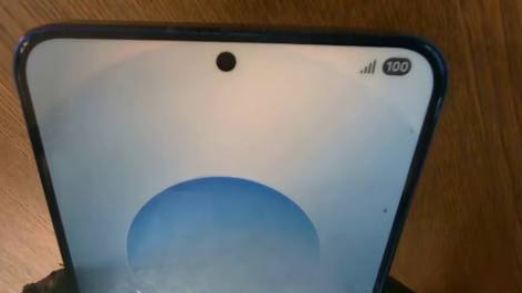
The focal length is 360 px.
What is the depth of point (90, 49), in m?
0.059
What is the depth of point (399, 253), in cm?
20.9
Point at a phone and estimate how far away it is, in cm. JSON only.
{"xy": [232, 140], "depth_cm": 6.6}
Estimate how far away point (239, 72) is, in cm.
6.1
